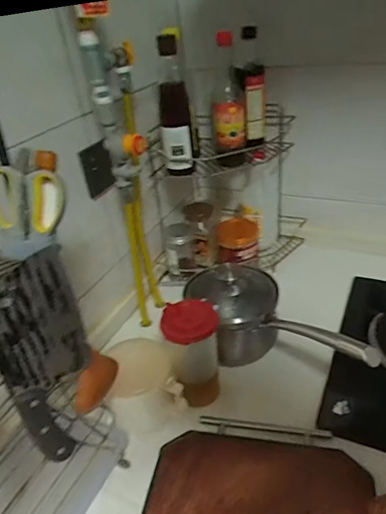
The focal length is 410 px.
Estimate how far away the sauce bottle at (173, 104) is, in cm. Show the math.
Opposite edges: (166, 32), (179, 175)
True size ≈ 26.3 cm
Apparent size = sqrt((179 - 166)^2 + (175 - 32)^2) = 144 px
Distance = focal length * true size / apparent size = 410 * 26.3 / 144 = 74.9 cm
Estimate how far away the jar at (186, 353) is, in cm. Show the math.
Opposite edges: (190, 299), (190, 406)
True size ≈ 17.2 cm
Apparent size = 406 - 299 = 107 px
Distance = focal length * true size / apparent size = 410 * 17.2 / 107 = 65.9 cm
